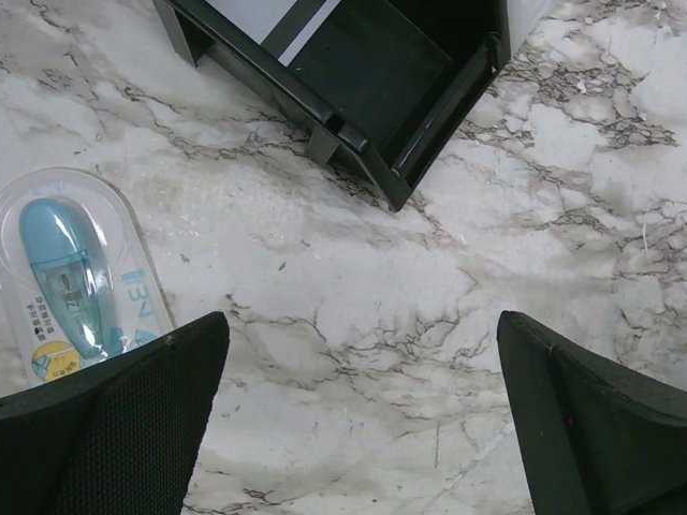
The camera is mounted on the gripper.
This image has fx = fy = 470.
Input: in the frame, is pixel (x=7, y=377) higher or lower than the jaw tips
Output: lower
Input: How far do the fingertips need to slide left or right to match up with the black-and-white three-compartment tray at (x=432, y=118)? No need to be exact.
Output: 0.03 m right
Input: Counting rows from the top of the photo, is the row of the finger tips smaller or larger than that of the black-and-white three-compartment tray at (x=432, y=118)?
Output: larger
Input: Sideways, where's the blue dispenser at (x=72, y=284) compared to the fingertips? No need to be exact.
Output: 0.15 m left
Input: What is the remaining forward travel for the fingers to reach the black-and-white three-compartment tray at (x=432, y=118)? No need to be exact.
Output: about 0.14 m
